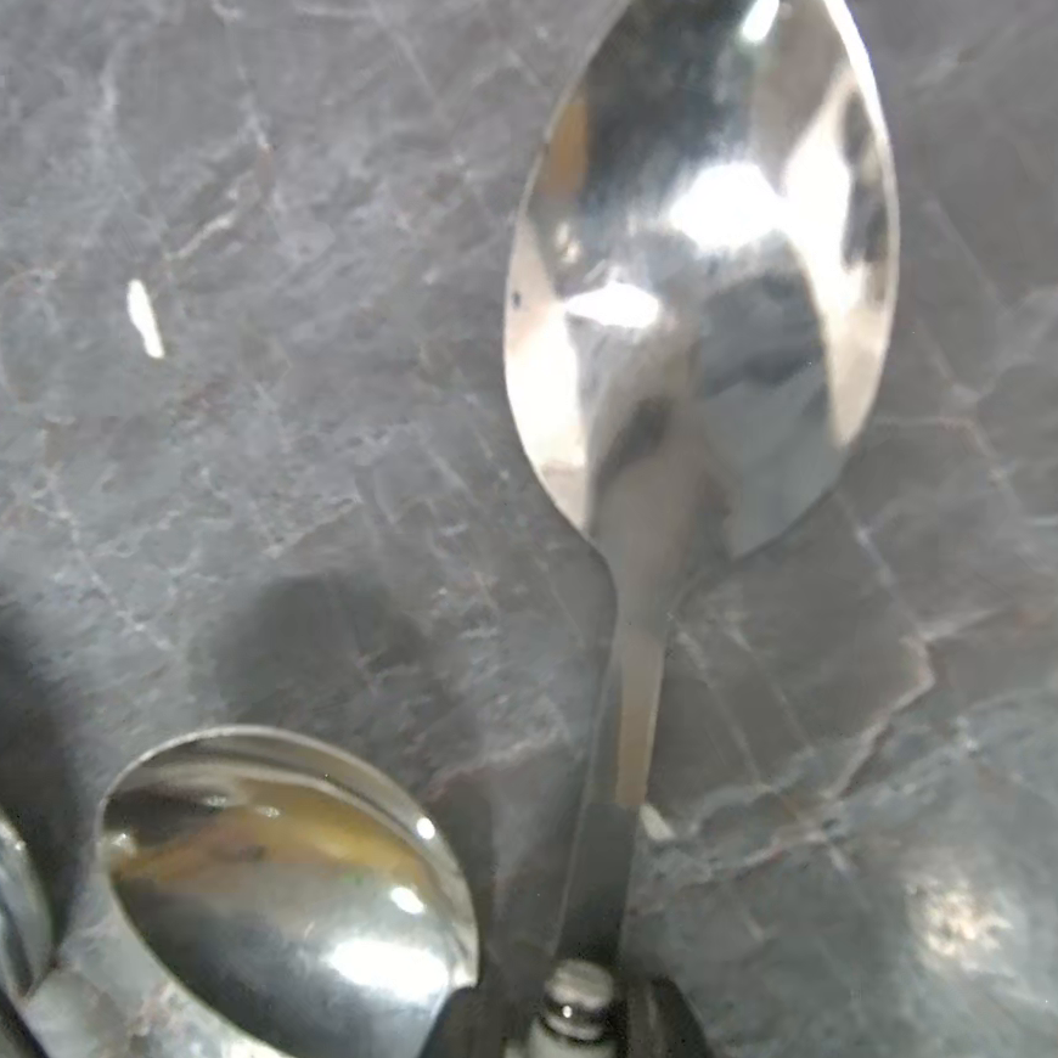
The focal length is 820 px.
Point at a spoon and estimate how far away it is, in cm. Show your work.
Position in the image: (704, 230)
Endpoints: (516, 420), (841, 468)
Size in the image = √((841 - 516)² + (468 - 420)²) = 329 px
Physical size ≈ 3.5 cm
Depth = focal length × physical size / size in the image = 820 × 3.5 / 329 = 8.7 cm
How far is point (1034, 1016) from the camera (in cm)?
9.0
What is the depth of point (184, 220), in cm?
9.7
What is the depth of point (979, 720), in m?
0.088
